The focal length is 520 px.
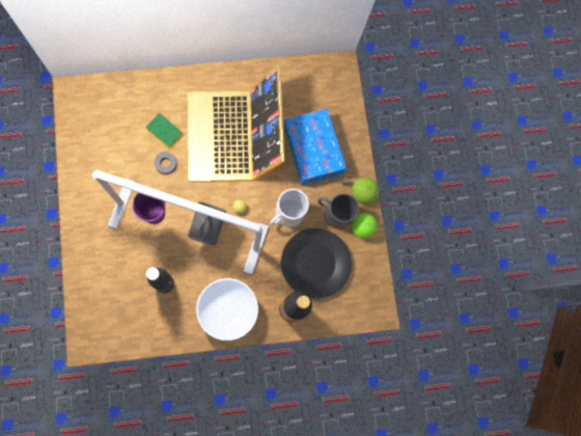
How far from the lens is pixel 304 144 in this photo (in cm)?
164.7

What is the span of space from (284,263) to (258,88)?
1.817ft

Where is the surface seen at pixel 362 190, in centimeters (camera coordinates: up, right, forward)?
(8.3, 21.8, 162.1)

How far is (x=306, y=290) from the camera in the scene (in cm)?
159.1

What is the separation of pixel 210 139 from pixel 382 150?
1.313 meters

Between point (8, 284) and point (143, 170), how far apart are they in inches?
50.07

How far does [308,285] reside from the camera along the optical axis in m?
1.599

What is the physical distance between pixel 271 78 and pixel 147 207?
0.539 metres

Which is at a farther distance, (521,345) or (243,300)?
(521,345)

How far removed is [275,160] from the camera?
154.1cm

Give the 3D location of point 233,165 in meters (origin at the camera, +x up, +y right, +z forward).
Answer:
(0.166, -0.180, 1.662)

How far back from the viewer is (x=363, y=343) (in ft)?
8.266

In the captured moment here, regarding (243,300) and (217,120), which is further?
(217,120)

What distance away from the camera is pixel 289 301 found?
4.525 ft

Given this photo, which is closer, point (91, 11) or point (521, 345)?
point (91, 11)

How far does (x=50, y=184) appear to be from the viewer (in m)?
2.553

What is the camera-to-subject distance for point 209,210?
1.324 m
